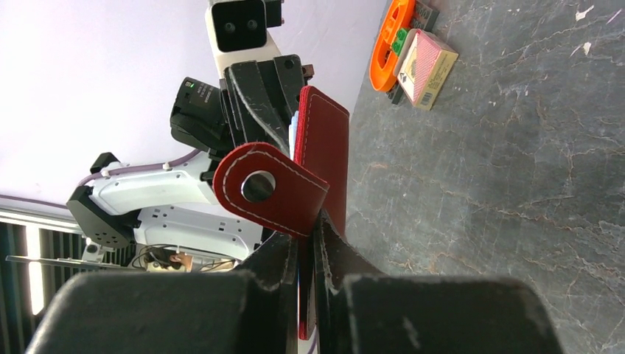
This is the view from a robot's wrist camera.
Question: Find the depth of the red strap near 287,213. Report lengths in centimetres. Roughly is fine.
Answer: 10

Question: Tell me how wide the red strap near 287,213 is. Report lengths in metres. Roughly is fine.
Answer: 0.02

